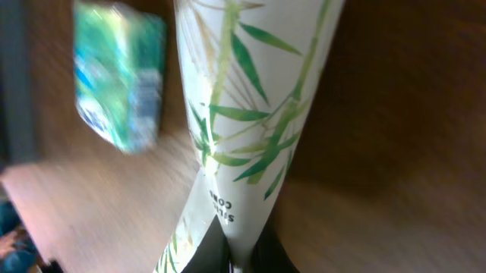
Query: left/right + up/down from the gripper's centerline to the green snack pouch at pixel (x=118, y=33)
a. left 6.3 centimetres, up 6.7 centimetres
b. right 6.3 centimetres, down 6.7 centimetres
c. left 6.3 centimetres, down 6.7 centimetres
d. right 6.3 centimetres, up 6.7 centimetres
Result: a. left 6.3 centimetres, up 6.7 centimetres
Query: Suppose you drive the end effector forward by 10 centimetres. Would you still come up short of the green snack pouch?
a. No
b. Yes
Result: a. No
